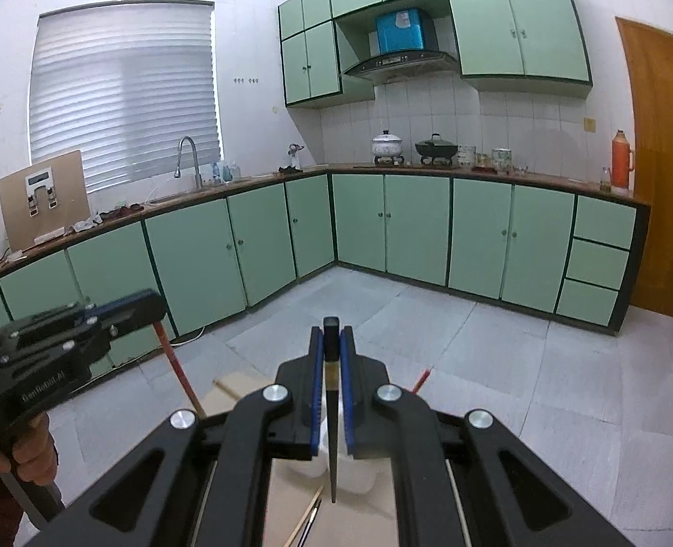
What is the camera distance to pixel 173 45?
4.545 ft

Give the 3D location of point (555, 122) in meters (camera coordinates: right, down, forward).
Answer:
(1.427, -0.957, 1.340)

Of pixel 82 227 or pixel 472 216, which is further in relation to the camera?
pixel 472 216

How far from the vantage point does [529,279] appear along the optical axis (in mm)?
1410

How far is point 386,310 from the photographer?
1731 millimetres

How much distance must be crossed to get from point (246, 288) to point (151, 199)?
897 millimetres

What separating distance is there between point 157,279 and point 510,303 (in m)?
1.97

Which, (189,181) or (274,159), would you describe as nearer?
(189,181)

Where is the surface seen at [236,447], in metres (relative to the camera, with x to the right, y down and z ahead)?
(-0.023, 0.042, 0.059)

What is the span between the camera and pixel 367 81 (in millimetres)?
2015

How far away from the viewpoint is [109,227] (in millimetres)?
1083

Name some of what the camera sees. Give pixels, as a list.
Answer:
- black chopstick (332, 431)

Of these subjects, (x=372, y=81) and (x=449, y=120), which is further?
(x=372, y=81)

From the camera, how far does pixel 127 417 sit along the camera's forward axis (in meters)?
0.98

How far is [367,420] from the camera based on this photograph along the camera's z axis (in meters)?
0.08

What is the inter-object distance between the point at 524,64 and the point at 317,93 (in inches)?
60.12

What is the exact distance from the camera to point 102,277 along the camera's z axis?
3.616 ft

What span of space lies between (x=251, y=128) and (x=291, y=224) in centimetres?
91.5
